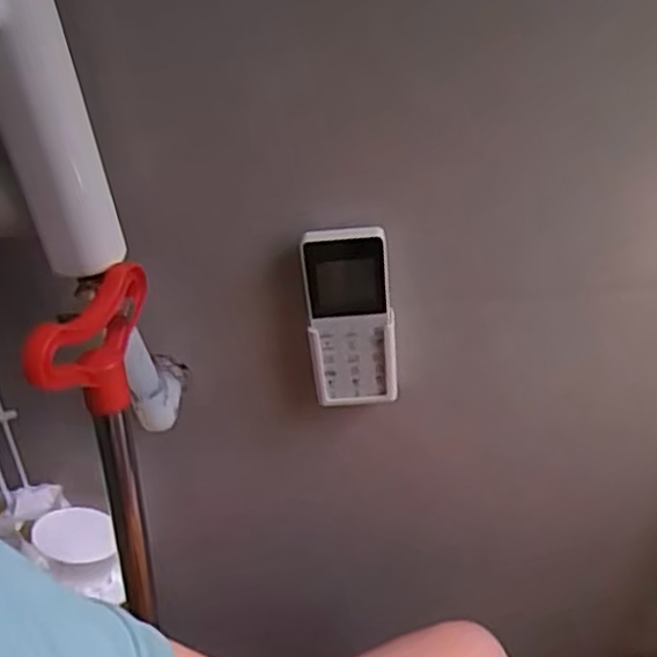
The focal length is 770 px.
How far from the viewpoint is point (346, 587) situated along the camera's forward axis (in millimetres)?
713

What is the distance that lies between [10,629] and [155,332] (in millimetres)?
310

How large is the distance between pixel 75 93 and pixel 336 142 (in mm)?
172

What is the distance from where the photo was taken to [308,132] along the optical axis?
488 mm

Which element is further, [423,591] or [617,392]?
[423,591]

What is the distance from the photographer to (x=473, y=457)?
0.645 meters

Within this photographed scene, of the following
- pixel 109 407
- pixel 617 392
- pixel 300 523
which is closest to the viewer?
pixel 109 407

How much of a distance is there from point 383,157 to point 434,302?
0.108 metres

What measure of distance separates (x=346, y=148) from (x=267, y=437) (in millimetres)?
244

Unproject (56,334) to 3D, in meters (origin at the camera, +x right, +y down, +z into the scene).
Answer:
(-0.137, 0.003, 0.392)

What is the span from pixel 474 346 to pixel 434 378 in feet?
0.137

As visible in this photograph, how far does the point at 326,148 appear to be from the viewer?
515mm

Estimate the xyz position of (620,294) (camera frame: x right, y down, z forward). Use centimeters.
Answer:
(20.9, -2.4, 54.5)

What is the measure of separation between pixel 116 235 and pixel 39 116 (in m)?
0.094

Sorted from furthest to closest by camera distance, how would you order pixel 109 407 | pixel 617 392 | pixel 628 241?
1. pixel 617 392
2. pixel 628 241
3. pixel 109 407

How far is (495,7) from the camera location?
0.368 metres

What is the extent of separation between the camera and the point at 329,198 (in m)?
0.589

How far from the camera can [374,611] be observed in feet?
2.392

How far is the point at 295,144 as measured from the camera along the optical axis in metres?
0.506

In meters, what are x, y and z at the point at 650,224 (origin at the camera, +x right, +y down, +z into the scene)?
(0.215, -0.069, 0.507)

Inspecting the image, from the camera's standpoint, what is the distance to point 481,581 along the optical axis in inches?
28.16

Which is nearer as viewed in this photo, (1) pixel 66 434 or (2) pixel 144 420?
(2) pixel 144 420

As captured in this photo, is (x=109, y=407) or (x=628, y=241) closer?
(x=109, y=407)
